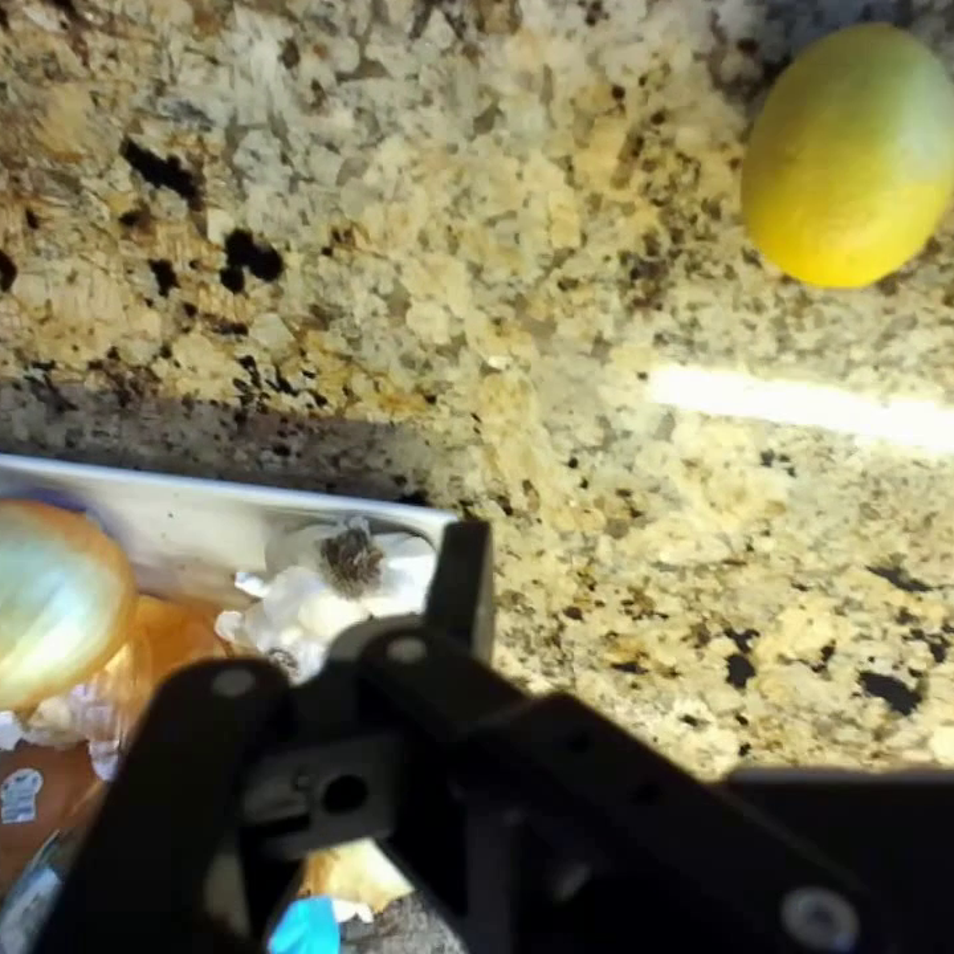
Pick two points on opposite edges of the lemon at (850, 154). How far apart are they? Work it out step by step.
Actual span ≈ 5.5 cm
Opposite edges: (762, 110), (948, 203)
Span in pixels = √((948 − 762)² + (203 − 110)²) = 208 px
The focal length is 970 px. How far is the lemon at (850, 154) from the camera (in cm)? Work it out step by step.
Depth = focal length × actual span / span in pixels = 970 × 5.5 / 208 = 25.6 cm
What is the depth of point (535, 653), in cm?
45.3
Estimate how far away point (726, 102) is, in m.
0.295
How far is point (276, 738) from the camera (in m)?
0.105
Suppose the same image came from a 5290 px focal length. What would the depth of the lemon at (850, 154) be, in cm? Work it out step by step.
Depth = focal length × actual span / span in pixels = 5290 × 5.5 / 208 = 139.9 cm
